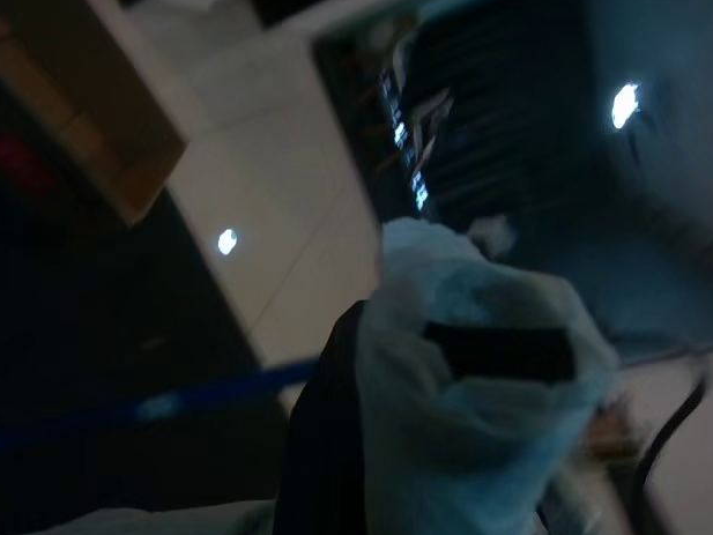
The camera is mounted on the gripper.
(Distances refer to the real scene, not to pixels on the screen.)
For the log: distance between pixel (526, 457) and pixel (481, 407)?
0.6 inches
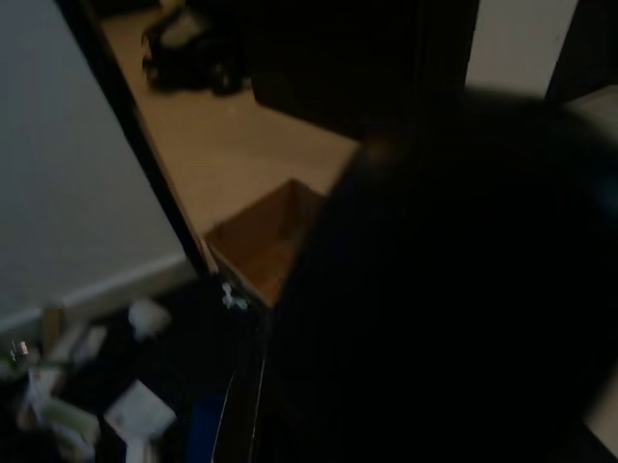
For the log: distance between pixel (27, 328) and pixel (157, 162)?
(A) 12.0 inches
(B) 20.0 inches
B
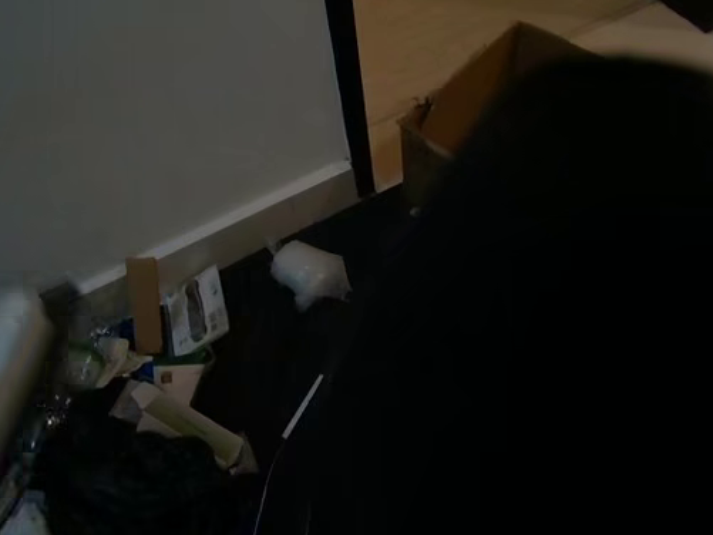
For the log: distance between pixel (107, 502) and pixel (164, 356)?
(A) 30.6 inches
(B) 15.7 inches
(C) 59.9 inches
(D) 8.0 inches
D
